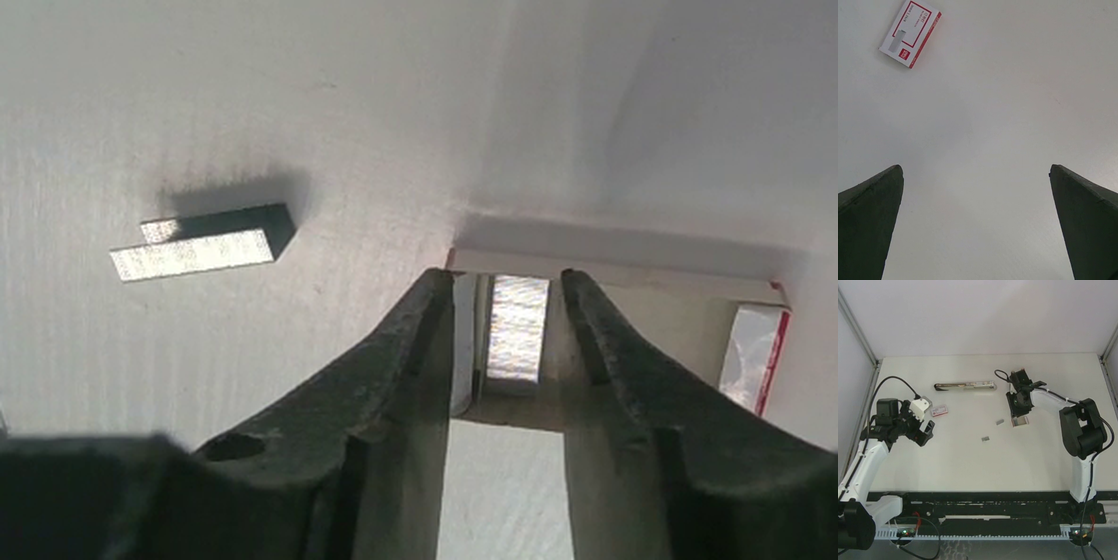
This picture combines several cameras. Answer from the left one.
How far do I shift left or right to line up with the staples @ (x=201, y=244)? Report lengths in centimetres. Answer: left 6.1 centimetres
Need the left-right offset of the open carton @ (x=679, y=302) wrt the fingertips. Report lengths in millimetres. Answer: right 35 millimetres
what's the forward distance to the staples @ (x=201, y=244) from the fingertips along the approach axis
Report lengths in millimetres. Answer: 13 millimetres
